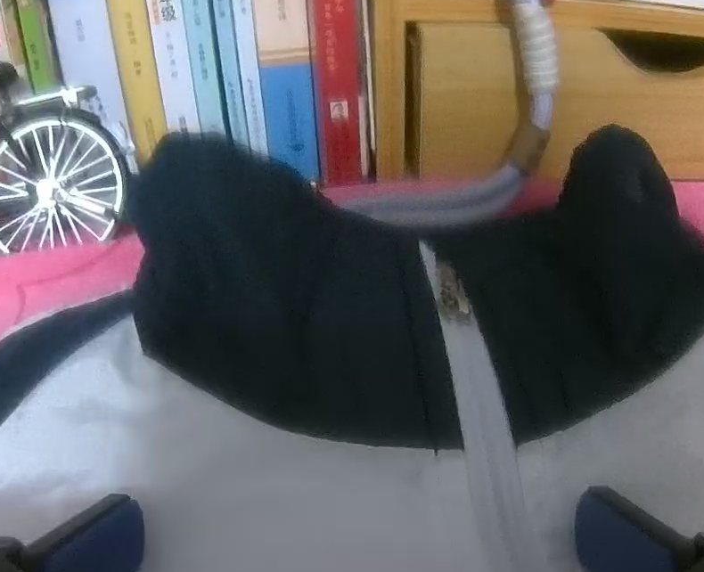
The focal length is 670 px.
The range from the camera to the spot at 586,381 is 156 millimeters.
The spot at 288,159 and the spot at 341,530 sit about 189 millimeters from each other.
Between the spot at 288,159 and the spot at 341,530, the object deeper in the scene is the spot at 288,159.
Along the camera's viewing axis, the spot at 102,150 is 252 millimeters out.
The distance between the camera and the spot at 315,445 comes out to 144 millimeters.
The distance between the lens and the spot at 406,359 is 166 millimeters.
